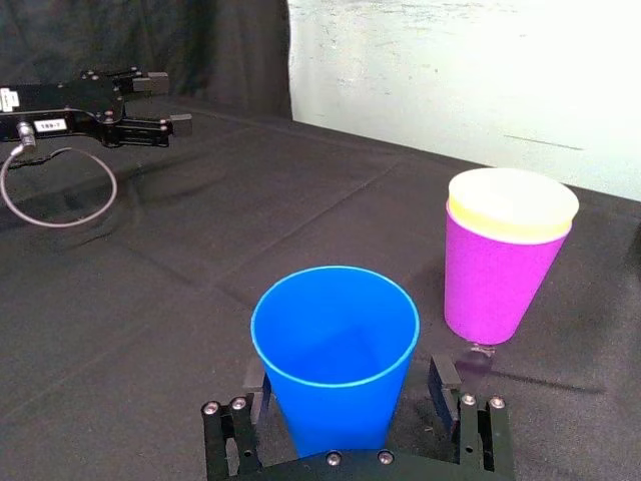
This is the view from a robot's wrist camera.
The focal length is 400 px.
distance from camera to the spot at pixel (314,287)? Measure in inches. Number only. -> 7.1
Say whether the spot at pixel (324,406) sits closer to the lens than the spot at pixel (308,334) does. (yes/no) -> yes
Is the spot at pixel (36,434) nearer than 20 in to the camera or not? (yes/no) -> yes
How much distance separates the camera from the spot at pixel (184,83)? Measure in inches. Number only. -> 32.4
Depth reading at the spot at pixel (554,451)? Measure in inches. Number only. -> 7.3
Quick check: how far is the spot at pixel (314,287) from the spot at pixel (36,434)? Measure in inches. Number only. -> 6.5
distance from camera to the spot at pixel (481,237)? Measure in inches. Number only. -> 7.7
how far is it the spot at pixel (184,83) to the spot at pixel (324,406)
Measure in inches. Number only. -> 33.4
